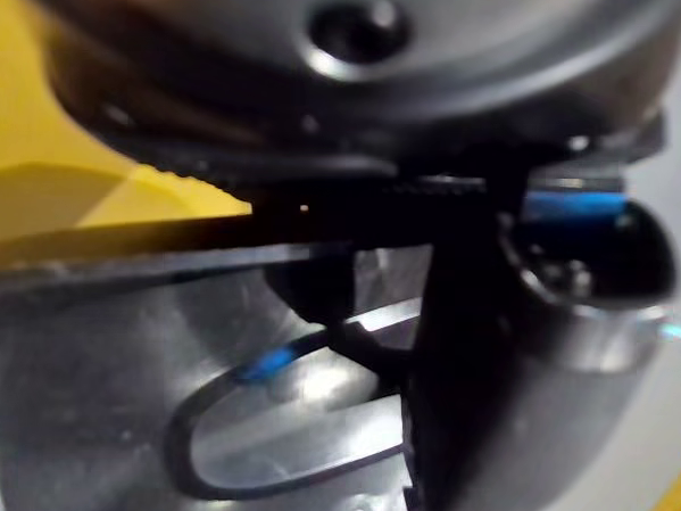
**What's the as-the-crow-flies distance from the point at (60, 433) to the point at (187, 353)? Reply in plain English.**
approx 1.2 inches

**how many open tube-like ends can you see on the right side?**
there's one open tube-like end on the right.

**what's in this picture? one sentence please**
it's a blurry close-up of dark, shiny parts, with a rounded piece at the top, an open tube-like piece on the right and a curved dark loop below, against a yellow and pale grey background.

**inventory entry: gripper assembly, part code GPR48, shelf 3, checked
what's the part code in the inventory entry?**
it's GPR48

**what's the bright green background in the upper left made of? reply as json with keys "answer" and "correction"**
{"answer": null, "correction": "the background in the upper left is yellow, not green, and it's not clear what it's made of"}

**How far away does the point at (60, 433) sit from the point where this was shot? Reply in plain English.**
Roughly 3.0 inches from the viewpoint.

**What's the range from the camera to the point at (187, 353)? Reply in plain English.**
The point at (187, 353) sits about 3.3 inches away.

